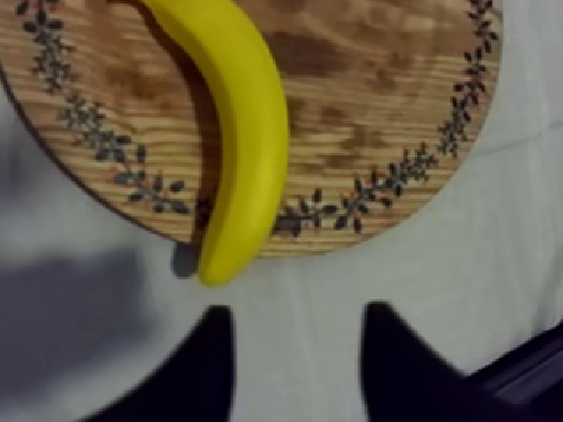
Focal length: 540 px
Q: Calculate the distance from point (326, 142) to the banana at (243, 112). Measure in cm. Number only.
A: 6.9
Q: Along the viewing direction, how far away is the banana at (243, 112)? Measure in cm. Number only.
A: 25.3
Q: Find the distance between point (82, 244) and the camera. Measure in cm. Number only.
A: 26.0
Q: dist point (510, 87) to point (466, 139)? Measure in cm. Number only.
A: 8.1
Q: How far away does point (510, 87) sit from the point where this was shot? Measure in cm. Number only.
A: 37.5
